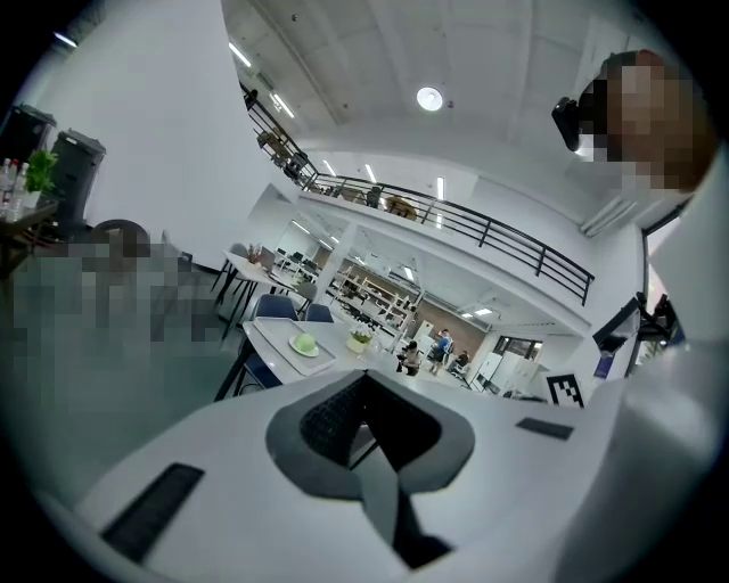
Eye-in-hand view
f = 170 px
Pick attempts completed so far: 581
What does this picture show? A fisheye view from a gripper shows a bright, open-plan room with tables, chairs, a few people in the background and a railed upper level.
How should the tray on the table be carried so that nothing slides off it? Level, with a steady grip.
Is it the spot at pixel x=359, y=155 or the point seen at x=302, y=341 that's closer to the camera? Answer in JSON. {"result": "point seen at x=302, y=341"}
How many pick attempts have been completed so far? So far, 581 pick attempts have been completed.
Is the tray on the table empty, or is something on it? It has a plate with a round, pale green object on it.
